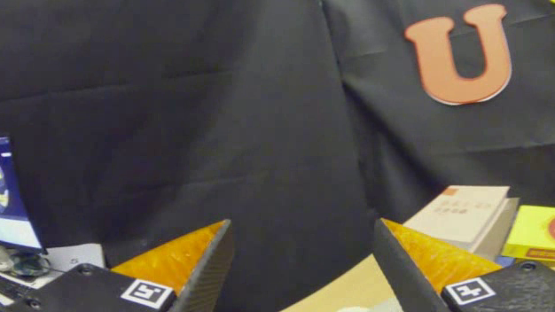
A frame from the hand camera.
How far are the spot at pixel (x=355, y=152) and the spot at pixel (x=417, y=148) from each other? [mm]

245 millimetres

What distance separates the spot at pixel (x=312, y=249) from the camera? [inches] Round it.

40 inches

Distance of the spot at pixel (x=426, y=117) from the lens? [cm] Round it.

82 centimetres

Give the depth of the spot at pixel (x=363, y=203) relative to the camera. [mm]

1071 millimetres

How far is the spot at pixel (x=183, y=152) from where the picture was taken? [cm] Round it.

82 centimetres

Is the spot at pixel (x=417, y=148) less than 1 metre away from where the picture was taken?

yes

